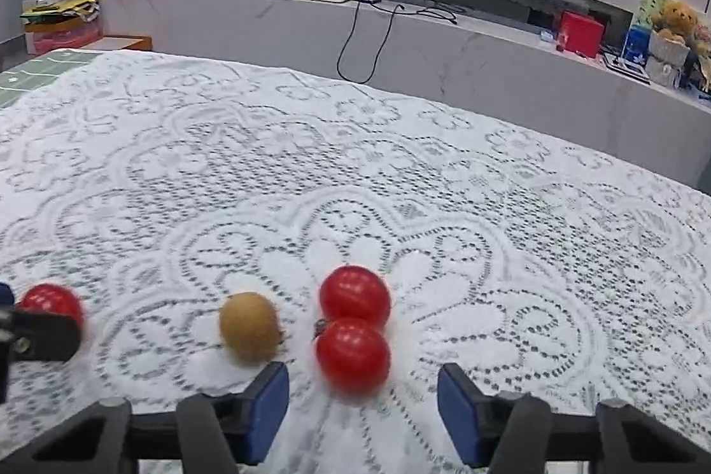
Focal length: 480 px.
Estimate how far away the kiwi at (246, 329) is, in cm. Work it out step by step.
Physical size ≈ 2.6 cm
Edges: (219, 336), (280, 322)
Apparent size = √((280 − 219)² + (336 − 322)²) = 63 px
Depth = focal length × physical size / apparent size = 480 × 2.6 / 63 = 19.8 cm
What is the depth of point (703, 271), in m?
0.29
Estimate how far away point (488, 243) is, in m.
0.28
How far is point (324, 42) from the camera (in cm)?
143.8
